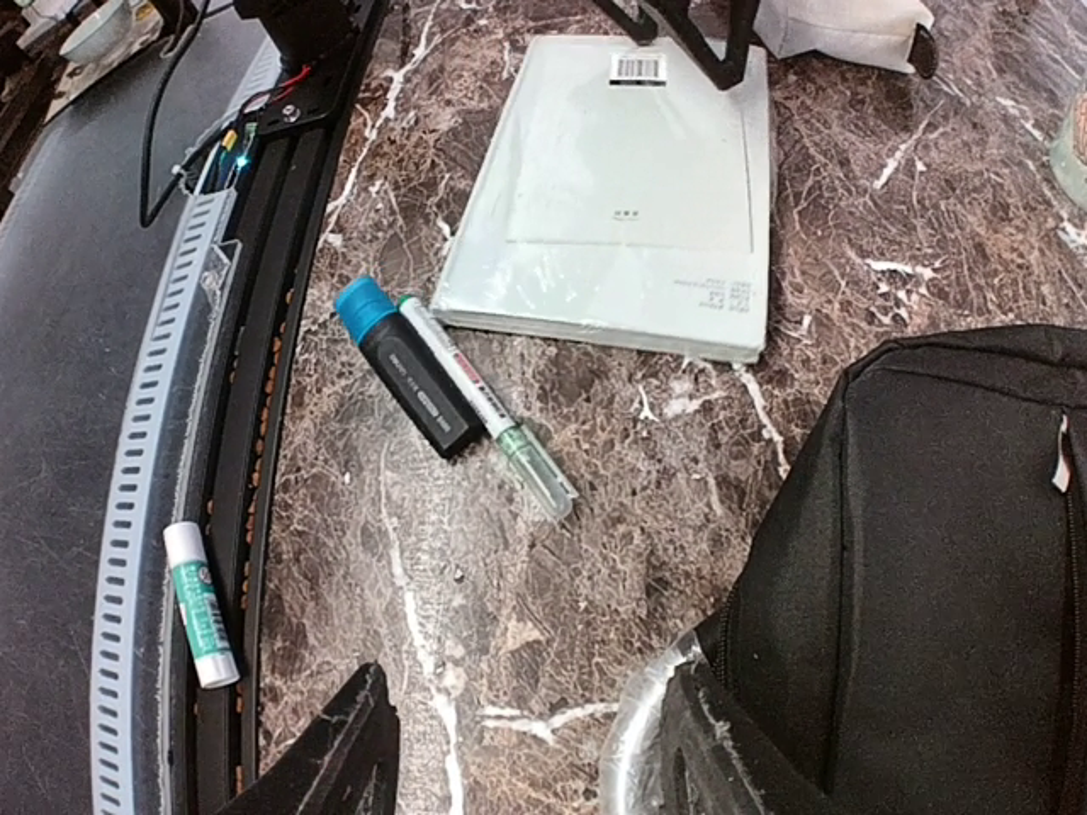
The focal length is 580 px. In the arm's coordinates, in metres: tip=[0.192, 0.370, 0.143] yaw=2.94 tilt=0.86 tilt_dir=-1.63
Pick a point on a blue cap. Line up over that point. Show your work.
Blue cap: at (362, 306)
Going straight down, the gripper lands at: (586, 670)
Gap right in the image ≈ -0.100 m
Gap up in the image ≈ 0.162 m
Image right, in the arm's axes = (cos(yaw), sin(yaw)) = (cos(2.94), sin(2.94)) = (-0.980, 0.200)
Image up, in the arm's axes = (-sin(yaw), cos(yaw)) = (-0.200, -0.980)
Move = gap right × image right + gap up × image up = -0.100 × (-0.980, 0.200) + 0.162 × (-0.200, -0.980) = (0.066, -0.179) m
Goal = tip + move = (0.192, 0.370) + (0.066, -0.179) = (0.258, 0.191) m
Length of the move = √(0.066² + (-0.179)²) = 0.191 m
Lined up before moving (within 0.02 m)? 0.191 ≥ 0.02, so no
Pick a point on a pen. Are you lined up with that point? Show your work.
Pen: at (496, 425)
Going straight down, the gripper lands at: (586, 670)
Gap right in the image ≈ -0.034 m
Gap up in the image ≈ 0.101 m
Image right, in the arm's axes = (cos(yaw), sin(yaw)) = (cos(2.94), sin(2.94)) = (-0.980, 0.200)
Image up, in the arm's axes = (-sin(yaw), cos(yaw)) = (-0.200, -0.980)
Move = gap right × image right + gap up × image up = -0.034 × (-0.980, 0.200) + 0.101 × (-0.200, -0.980) = (0.013, -0.106) m
Goal = tip + move = (0.192, 0.370) + (0.013, -0.106) = (0.205, 0.264) m
Length of the move = √(0.013² + (-0.106)²) = 0.107 m
Lined up (within 0.02 m)? 0.107 ≥ 0.02, so no
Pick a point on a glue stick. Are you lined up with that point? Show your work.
Glue stick: at (201, 603)
Going straight down, the gripper lands at: (586, 670)
Gap right in the image ≈ -0.177 m
Gap up in the image ≈ 0.019 m
Image right, in the arm's axes = (cos(yaw), sin(yaw)) = (cos(2.94), sin(2.94)) = (-0.980, 0.200)
Image up, in the arm's axes = (-sin(yaw), cos(yaw)) = (-0.200, -0.980)
Move = gap right × image right + gap up × image up = -0.177 × (-0.980, 0.200) + 0.019 × (-0.200, -0.980) = (0.170, -0.054) m
Goal = tip + move = (0.192, 0.370) + (0.170, -0.054) = (0.362, 0.316) m
Length of the move = √(0.170² + (-0.054)²) = 0.178 m
Lined up (within 0.02 m)? 0.178 ≥ 0.02, so no
